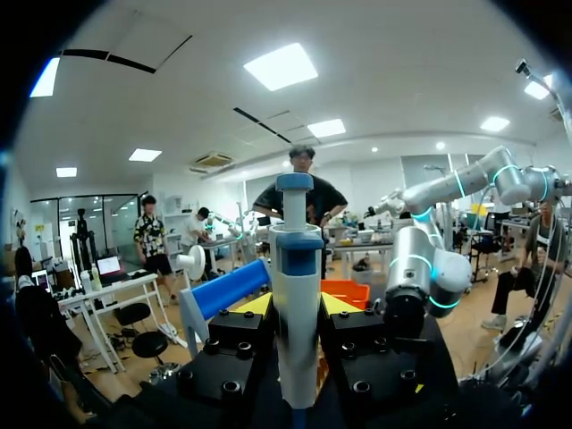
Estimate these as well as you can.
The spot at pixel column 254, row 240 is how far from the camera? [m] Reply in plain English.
Around 3.33 m.

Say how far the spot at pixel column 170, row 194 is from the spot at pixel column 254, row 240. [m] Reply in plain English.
2.88 m or so.

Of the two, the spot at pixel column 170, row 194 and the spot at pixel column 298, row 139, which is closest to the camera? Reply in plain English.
The nearer one is the spot at pixel column 298, row 139.

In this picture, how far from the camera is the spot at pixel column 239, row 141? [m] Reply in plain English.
Roughly 3.27 m.

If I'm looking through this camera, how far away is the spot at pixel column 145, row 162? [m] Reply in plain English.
Roughly 2.97 m.

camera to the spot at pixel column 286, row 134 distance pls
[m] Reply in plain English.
Somewhere near 3.28 m.

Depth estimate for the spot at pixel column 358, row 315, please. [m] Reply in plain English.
Looks like 0.08 m.

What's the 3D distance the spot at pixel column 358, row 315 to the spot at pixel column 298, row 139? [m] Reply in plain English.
It's about 3.94 m.

